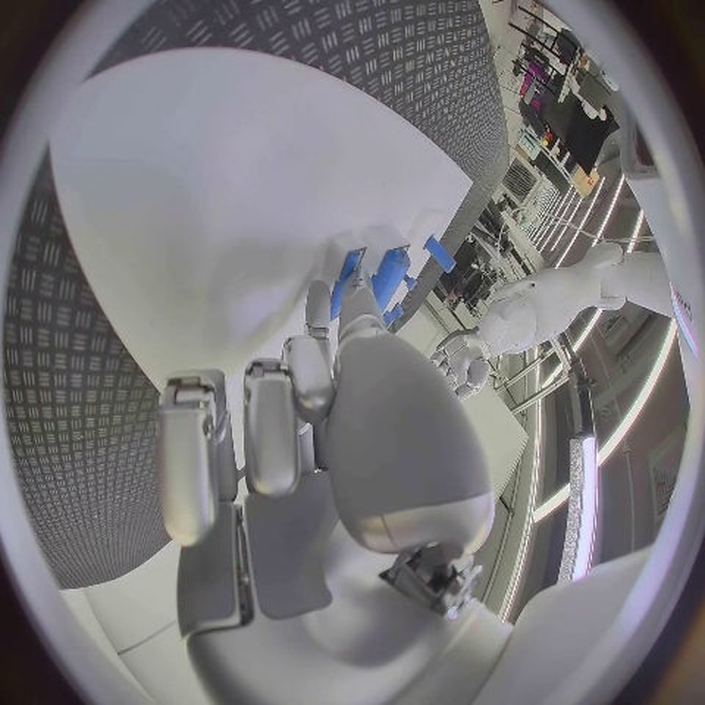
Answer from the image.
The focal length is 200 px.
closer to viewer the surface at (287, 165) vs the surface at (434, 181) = surface at (287, 165)
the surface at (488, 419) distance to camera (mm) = 971
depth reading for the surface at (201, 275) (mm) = 64
